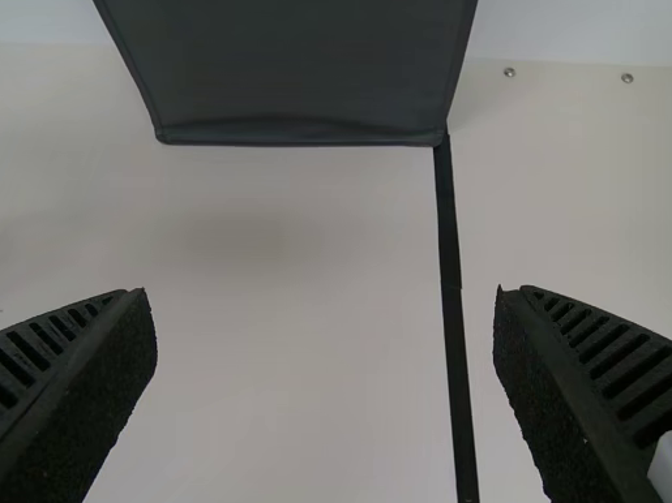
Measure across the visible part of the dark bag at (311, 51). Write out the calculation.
True size ≈ 28.9 cm
Edges: (120, 51), (463, 51)
Apparent size = 463 − 120 = 343 px
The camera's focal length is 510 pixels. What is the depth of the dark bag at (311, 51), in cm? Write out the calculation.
Distance from the camera = focal length × true size / apparent size = 510 × 28.9 / 343 = 43.0 cm
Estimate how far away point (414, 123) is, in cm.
51.6
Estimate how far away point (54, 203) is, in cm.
49.0
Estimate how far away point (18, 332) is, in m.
0.09
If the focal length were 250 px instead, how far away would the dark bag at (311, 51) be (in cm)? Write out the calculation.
Distance from the camera = focal length × true size / apparent size = 250 × 28.9 / 343 = 21.1 cm
